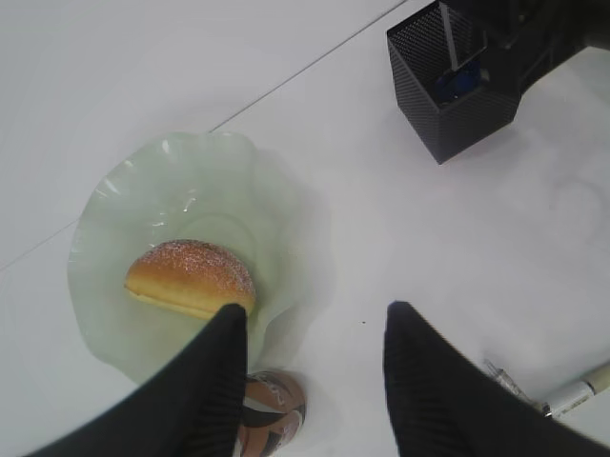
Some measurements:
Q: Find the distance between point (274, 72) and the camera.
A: Approx. 47.3 cm
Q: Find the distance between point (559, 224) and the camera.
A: Approx. 36.9 cm
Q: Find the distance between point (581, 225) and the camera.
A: Approx. 36.4 cm
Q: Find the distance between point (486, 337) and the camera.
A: Approx. 36.3 cm
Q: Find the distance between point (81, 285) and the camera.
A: Approx. 41.1 cm
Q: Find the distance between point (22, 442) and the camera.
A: Approx. 45.2 cm
